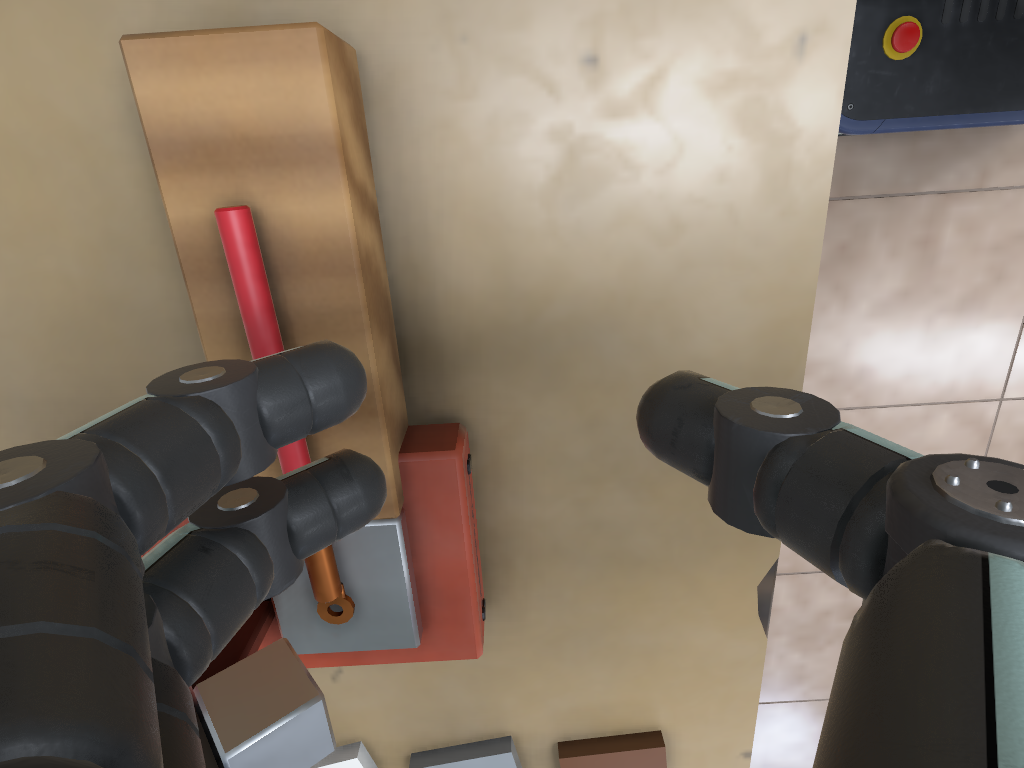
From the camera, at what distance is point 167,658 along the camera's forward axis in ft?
0.33

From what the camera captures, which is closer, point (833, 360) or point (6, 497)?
point (6, 497)

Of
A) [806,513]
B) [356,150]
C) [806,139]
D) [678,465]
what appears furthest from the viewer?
[806,139]

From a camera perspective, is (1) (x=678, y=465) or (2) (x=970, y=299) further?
(2) (x=970, y=299)

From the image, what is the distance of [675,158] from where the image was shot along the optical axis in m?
0.26

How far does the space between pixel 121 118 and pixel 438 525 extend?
0.760 feet

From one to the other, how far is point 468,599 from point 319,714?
0.10m

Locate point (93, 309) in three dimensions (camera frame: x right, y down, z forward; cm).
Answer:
(-20.6, -3.7, 28.4)

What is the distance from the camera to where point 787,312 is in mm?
289

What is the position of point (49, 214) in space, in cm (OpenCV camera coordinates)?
(-21.4, -7.8, 26.7)

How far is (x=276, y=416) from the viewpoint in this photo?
12.4 cm

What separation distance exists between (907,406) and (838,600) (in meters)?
0.51

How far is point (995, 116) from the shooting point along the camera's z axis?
0.75 meters

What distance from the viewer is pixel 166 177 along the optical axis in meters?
0.21

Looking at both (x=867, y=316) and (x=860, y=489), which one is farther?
(x=867, y=316)

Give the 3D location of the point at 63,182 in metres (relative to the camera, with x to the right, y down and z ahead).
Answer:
(-0.203, -0.091, 0.262)

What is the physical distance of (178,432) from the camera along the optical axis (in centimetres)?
10.3

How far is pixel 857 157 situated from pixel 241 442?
1.18 m

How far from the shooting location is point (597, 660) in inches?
14.75

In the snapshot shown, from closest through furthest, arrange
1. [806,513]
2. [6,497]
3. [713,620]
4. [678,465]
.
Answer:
[6,497] → [806,513] → [678,465] → [713,620]

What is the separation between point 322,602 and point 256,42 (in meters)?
0.23

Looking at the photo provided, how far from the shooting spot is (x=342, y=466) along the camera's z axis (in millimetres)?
146

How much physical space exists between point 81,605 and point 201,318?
0.20m
